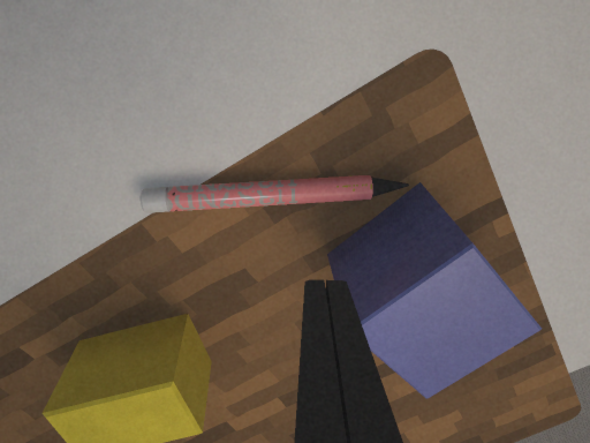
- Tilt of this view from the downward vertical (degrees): 29°
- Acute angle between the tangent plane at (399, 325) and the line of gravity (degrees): 90°
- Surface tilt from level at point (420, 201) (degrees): 90°
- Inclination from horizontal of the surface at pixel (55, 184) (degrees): 0°
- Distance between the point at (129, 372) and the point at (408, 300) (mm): 132 millimetres
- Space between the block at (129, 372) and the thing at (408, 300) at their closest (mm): 81 millimetres
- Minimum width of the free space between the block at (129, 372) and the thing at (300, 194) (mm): 63 millimetres
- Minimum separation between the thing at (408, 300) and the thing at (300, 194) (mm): 5 millimetres
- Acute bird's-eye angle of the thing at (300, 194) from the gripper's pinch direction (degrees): 2°
